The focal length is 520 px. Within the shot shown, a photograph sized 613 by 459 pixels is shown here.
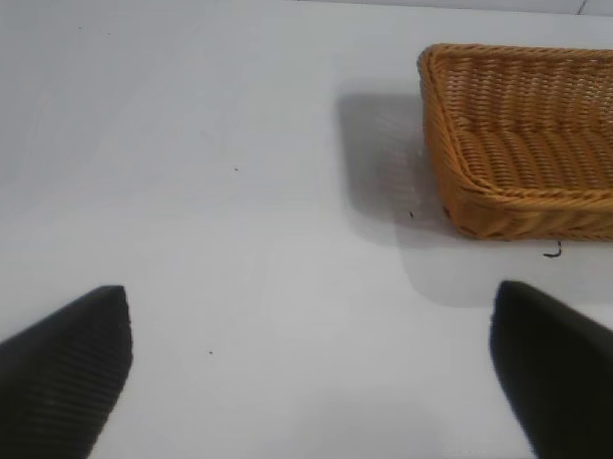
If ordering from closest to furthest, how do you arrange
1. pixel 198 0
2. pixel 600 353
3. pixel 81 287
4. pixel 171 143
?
1. pixel 600 353
2. pixel 81 287
3. pixel 171 143
4. pixel 198 0

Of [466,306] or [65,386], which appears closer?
[65,386]

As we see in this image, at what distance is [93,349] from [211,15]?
1.936 ft

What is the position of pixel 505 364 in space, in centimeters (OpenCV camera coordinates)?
(4.5, 3.1, 11.8)

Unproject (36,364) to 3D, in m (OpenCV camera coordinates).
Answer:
(-0.044, 0.022, 0.087)

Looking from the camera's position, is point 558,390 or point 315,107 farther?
point 315,107

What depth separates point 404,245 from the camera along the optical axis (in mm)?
431

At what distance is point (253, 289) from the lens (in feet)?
1.300

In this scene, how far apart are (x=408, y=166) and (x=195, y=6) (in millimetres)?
346

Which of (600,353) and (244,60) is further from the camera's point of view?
(244,60)

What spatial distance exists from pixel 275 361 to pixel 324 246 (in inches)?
4.17

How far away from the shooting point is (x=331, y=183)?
1.533 ft

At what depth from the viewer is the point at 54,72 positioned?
53.4cm

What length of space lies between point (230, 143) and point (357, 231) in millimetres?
151

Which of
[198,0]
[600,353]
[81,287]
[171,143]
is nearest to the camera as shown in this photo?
[600,353]

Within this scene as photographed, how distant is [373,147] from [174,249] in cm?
21.3

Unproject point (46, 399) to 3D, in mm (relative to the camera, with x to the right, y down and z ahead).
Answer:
(-44, 29, 90)

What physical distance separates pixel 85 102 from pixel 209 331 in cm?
28.1

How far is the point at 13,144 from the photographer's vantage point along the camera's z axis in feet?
1.539

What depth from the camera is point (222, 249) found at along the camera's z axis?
0.417m

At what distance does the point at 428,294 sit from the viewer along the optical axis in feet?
1.325

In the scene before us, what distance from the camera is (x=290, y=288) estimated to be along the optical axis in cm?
39.9

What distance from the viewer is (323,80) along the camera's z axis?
0.558 meters
